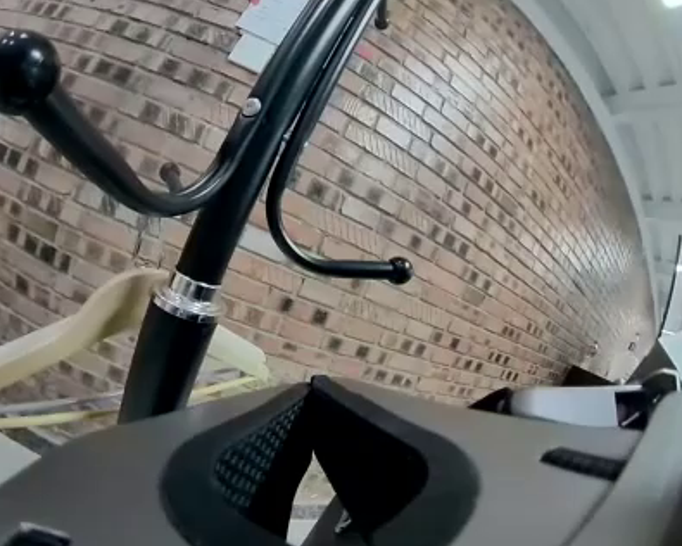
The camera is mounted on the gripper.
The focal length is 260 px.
**Question:** Quick one: depth of point [418, 154]?
**Answer:** 71.3cm

**Question:** How far back from the lens is point [337, 109]?
**Answer:** 60.2cm

**Question:** Between point [337, 109] and point [418, 154], how far is it?
**Answer:** 27.0cm

**Question:** Which object has the greater depth, point [190, 246] or point [449, 196]?
**Answer:** point [449, 196]

